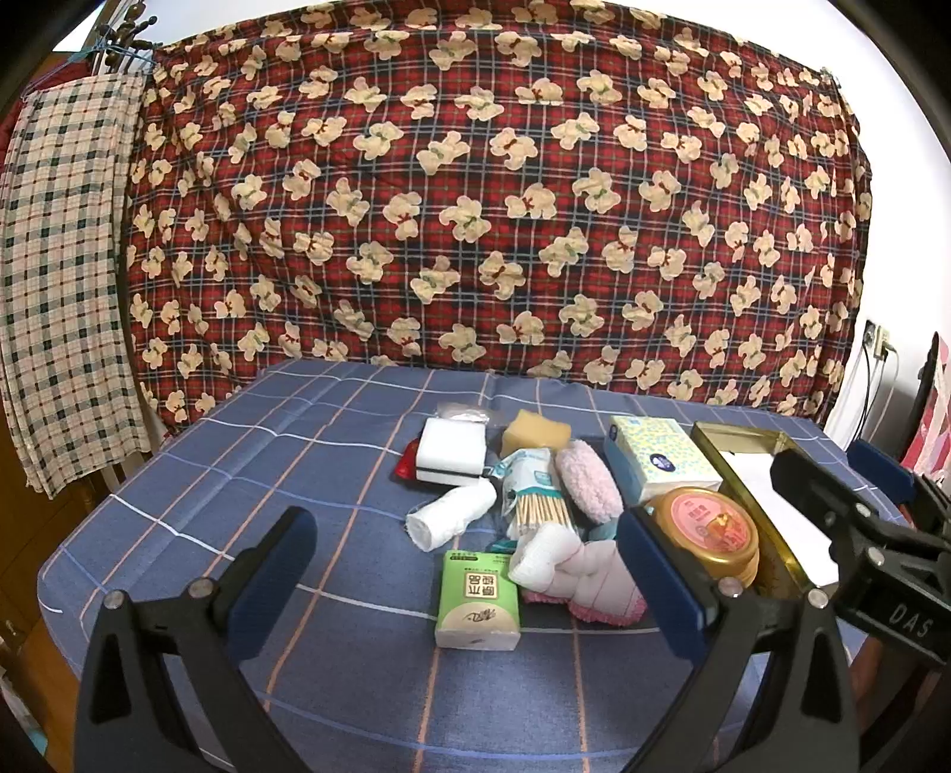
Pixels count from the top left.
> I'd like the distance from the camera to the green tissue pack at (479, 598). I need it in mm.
198 millimetres
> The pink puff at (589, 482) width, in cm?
3.8 centimetres
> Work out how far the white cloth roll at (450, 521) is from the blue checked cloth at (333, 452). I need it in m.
0.171 metres
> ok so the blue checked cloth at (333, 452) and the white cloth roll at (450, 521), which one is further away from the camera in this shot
The blue checked cloth
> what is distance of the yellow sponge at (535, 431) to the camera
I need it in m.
0.372 metres
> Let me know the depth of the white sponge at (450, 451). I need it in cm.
29.1 centimetres
